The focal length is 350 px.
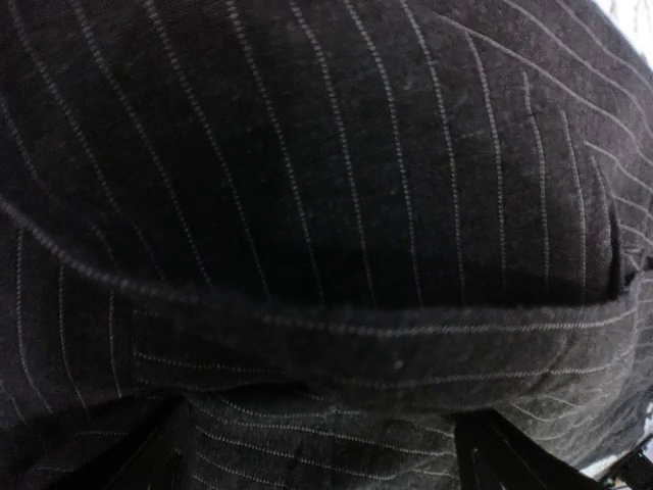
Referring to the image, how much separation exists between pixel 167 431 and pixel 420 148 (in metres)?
0.09

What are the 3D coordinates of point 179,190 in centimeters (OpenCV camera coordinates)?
(-2.8, -1.0, 6.2)

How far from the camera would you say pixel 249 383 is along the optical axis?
77 mm

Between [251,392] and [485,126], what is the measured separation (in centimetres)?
8.5

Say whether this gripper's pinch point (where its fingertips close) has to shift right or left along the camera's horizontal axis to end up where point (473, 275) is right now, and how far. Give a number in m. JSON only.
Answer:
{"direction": "right", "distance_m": 0.037}

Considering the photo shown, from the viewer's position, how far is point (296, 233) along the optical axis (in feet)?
0.23

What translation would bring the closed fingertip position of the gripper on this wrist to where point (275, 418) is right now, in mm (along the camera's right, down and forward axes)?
(-13, -5, -11)

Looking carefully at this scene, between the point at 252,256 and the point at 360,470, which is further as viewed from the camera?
the point at 360,470

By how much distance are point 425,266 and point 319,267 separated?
0.082 ft

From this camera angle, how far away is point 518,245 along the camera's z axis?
0.266 feet

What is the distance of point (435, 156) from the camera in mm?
71

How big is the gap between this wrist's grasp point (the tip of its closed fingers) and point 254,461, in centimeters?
2.5

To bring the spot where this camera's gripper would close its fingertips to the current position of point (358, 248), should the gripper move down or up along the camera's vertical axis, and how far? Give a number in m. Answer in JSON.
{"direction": "up", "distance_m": 0.050}

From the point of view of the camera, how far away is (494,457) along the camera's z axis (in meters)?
0.07

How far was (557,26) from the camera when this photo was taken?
69mm

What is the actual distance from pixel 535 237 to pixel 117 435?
0.407ft

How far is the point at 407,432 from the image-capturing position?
0.09 meters

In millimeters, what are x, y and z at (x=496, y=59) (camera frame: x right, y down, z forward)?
(41, -43, 69)

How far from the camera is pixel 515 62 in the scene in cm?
7.0

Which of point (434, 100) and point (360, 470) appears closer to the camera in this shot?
point (434, 100)

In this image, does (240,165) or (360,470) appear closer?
(240,165)

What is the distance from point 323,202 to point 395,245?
0.02 meters

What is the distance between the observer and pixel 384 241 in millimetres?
74

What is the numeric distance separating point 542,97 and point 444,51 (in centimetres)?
3.2

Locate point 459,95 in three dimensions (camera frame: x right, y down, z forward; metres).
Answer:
(0.030, -0.032, 0.069)
